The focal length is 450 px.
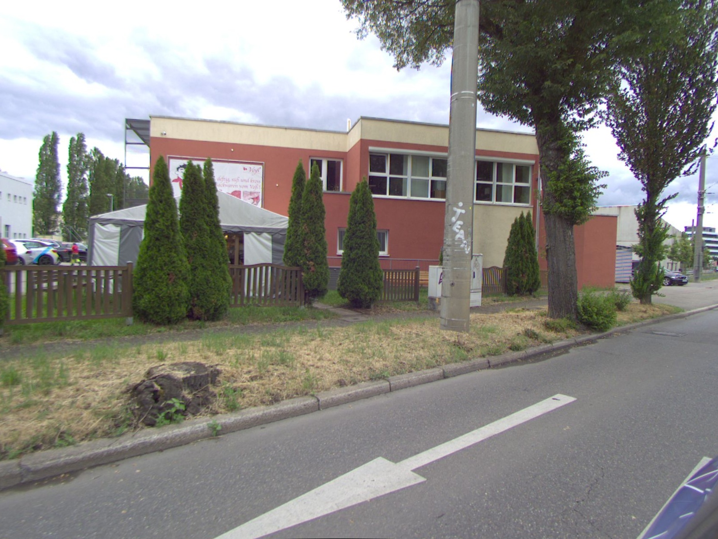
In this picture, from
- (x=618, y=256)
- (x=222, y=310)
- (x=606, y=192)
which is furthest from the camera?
(x=618, y=256)

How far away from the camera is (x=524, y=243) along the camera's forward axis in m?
17.1

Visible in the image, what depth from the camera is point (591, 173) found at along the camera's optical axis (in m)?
9.99

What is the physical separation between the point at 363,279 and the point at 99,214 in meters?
7.00

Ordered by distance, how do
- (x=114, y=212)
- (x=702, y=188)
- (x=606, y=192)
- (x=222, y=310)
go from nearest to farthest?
(x=222, y=310)
(x=606, y=192)
(x=114, y=212)
(x=702, y=188)

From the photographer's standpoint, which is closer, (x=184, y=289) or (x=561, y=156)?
(x=184, y=289)

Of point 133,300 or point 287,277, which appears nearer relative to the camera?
point 133,300

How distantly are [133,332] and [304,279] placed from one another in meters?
3.98

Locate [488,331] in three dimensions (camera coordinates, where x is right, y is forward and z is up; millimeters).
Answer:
(2337, 8194, -1082)

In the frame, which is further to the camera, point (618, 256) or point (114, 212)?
point (618, 256)

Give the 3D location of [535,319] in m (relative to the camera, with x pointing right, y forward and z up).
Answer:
(3.94, 10.17, -1.07)

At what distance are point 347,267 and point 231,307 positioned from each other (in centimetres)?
324

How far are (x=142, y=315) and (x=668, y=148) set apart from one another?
15840 mm

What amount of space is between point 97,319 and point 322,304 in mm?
5656

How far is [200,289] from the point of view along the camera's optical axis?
851 centimetres

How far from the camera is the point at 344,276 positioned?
11589mm

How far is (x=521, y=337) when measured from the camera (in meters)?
8.28

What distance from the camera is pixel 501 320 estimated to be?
32.8 feet

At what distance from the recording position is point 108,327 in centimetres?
746

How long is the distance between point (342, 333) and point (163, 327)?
329cm

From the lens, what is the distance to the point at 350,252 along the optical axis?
11.6 metres

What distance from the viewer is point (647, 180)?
50.0ft

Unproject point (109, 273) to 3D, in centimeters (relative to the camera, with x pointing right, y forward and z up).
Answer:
(-536, 934, -9)
